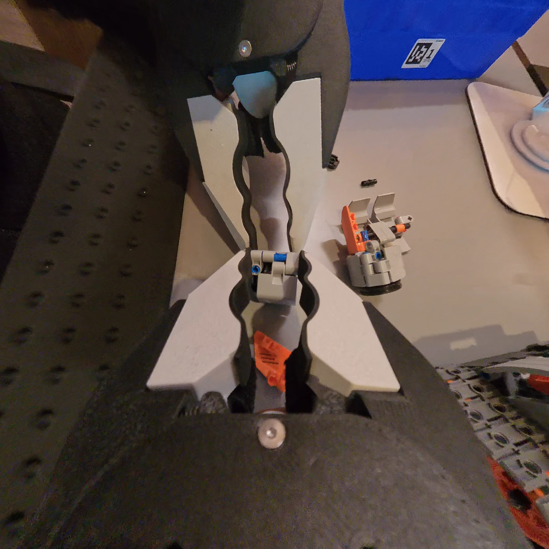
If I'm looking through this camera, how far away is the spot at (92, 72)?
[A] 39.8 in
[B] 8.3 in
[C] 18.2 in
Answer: B
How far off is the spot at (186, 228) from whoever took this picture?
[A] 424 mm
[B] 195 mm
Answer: B
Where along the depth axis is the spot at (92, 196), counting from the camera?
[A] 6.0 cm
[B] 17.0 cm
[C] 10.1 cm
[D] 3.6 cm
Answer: B
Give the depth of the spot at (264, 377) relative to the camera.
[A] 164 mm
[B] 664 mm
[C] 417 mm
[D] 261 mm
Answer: A
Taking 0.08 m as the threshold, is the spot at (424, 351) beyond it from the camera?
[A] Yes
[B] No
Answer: A
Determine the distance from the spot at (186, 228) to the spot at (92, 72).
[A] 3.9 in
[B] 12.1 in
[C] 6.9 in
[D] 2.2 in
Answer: C
